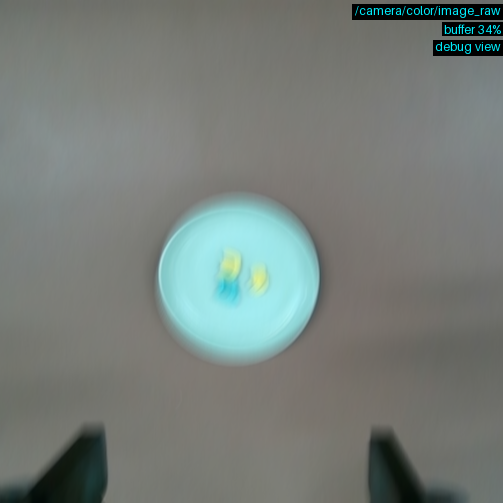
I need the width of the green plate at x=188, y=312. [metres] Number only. 0.199
